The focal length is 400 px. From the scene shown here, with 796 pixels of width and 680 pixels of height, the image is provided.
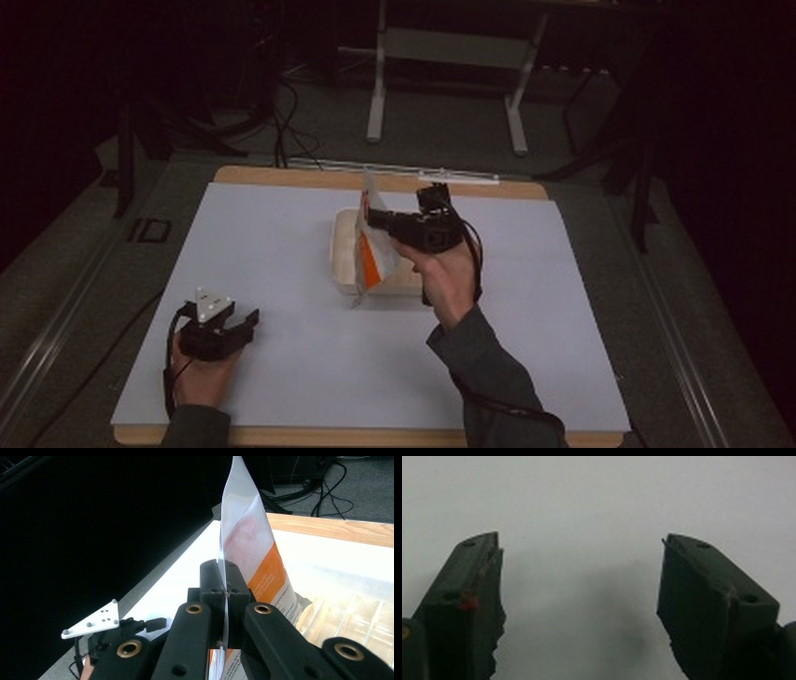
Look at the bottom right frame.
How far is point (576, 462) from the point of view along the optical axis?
6.30 inches

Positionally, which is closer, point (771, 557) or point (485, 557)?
point (485, 557)

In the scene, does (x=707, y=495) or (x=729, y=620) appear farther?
(x=707, y=495)

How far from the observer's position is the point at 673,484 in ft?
0.526

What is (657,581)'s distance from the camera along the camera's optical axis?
0.447 feet

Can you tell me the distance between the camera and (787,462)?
173 mm

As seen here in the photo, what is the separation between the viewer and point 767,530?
15.4 centimetres

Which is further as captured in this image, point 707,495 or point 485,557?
point 707,495

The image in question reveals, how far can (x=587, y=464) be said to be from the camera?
16.0cm

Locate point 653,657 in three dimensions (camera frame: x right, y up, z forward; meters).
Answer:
(0.016, -0.027, 0.125)

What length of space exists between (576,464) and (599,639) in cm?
7.2

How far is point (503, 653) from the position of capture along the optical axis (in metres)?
0.119

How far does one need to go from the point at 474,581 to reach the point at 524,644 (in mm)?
49

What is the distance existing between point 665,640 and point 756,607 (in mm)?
57

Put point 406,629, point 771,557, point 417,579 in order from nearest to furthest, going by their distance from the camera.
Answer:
point 406,629 < point 417,579 < point 771,557

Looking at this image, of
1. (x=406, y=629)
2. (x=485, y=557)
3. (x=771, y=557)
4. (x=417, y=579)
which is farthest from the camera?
(x=771, y=557)

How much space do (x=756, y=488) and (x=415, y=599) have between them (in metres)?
0.134

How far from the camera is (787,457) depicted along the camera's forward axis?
0.575ft

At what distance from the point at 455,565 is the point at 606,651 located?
0.193 feet

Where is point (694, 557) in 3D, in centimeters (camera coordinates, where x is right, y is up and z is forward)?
(2.0, 0.2, 9.0)

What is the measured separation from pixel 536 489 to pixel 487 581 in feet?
0.243

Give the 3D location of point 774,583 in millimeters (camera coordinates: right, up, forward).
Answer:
(59, -5, 144)

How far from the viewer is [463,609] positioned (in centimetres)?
6.9
